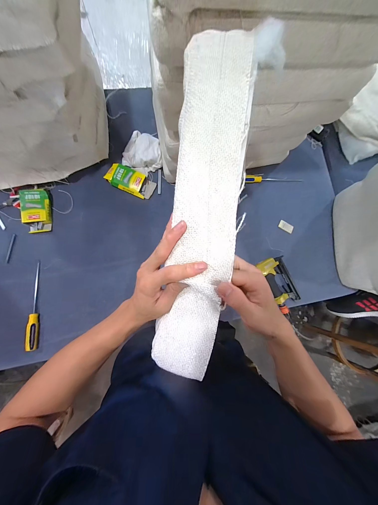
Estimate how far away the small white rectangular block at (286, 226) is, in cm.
77.9
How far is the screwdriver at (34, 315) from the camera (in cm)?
62.3
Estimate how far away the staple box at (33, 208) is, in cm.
64.6
